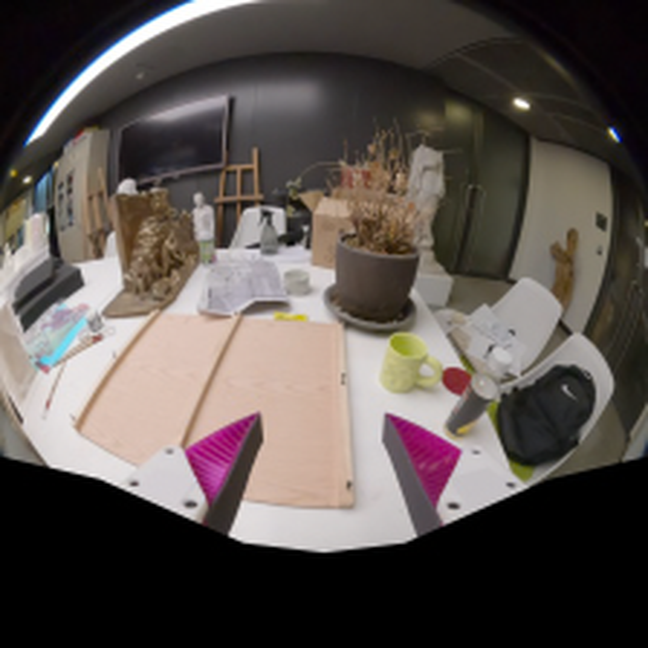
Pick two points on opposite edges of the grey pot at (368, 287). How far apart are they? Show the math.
Actual size ≈ 19.1 cm
Opposite edges: (335, 272), (408, 290)
Size in the image = √((408 - 335)² + (290 - 272)²) = 75 px
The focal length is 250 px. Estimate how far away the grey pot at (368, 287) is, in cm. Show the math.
Distance from the camera = focal length × actual size / size in the image = 250 × 19.1 / 75 = 63.7 cm
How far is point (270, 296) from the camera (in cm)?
73.6
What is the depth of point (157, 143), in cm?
165.4
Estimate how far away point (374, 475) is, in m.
0.331
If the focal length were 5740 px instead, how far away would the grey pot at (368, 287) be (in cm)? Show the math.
Distance from the camera = focal length × actual size / size in the image = 5740 × 19.1 / 75 = 1461.8 cm
